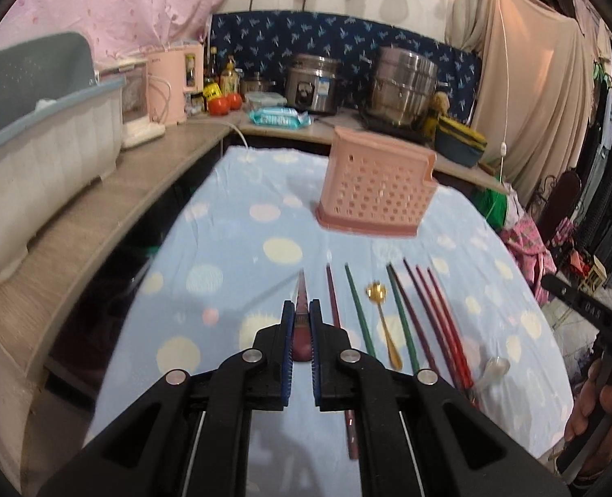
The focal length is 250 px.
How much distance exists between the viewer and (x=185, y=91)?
569 millimetres

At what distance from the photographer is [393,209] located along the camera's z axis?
377mm

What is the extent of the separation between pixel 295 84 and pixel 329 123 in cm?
23.2

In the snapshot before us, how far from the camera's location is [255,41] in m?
0.928

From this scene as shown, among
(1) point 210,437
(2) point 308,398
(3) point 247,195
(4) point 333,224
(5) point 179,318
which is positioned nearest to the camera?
(1) point 210,437

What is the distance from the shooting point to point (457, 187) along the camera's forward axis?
884 mm

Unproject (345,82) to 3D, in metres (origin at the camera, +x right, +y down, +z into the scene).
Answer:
(0.205, -0.852, 1.070)

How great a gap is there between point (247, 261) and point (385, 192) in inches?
8.71

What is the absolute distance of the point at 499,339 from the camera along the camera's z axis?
0.892ft

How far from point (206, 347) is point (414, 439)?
8.67 inches

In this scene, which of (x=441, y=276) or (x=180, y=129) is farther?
(x=180, y=129)

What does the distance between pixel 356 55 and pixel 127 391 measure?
4.627 ft

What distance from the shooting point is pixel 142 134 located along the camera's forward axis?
0.461 m

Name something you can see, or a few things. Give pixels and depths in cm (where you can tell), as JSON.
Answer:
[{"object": "dark red chopstick", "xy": [301, 299]}, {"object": "desk", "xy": [236, 230], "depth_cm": 35.4}, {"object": "pink basket", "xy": [375, 190], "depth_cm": 35.2}]

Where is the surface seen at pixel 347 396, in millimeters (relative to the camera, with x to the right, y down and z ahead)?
(12, 43, 63)

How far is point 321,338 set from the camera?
3.49 inches

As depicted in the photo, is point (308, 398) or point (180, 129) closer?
point (308, 398)

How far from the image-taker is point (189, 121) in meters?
0.632
